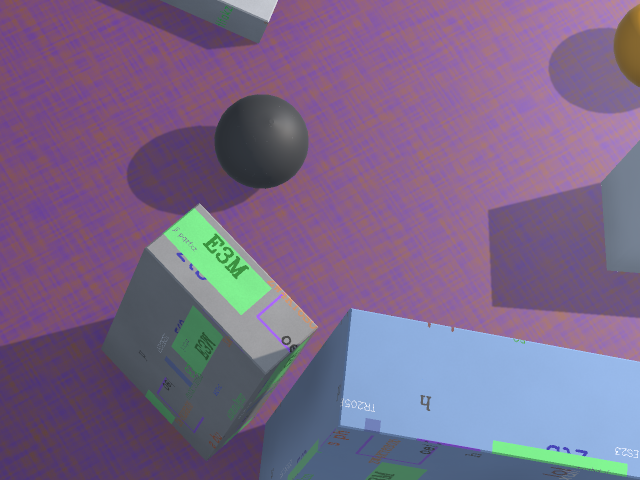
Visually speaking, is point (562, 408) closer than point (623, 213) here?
Yes

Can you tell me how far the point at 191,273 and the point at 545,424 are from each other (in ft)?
0.636

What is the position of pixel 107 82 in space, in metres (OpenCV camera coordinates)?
(-0.130, -0.096, 1.244)

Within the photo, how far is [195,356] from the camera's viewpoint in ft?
3.537

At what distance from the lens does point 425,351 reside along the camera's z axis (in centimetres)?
100.8

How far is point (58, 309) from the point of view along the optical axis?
1.183 metres

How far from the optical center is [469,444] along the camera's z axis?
99.5 cm

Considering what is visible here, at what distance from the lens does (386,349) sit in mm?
1003

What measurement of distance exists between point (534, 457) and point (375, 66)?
0.371 m

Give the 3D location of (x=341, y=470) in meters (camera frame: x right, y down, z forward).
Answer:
(0.011, 0.119, 1.047)

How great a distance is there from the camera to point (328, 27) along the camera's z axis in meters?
1.296

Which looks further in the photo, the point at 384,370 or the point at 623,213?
the point at 623,213

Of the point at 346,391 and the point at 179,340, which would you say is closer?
the point at 346,391

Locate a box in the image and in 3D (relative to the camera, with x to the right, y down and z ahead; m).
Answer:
(205, 331), at (-0.059, 0.047, 1.046)

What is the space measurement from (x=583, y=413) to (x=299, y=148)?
27.7 cm

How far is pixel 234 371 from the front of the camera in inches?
41.40

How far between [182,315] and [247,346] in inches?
1.84

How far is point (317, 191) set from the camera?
1.251 metres
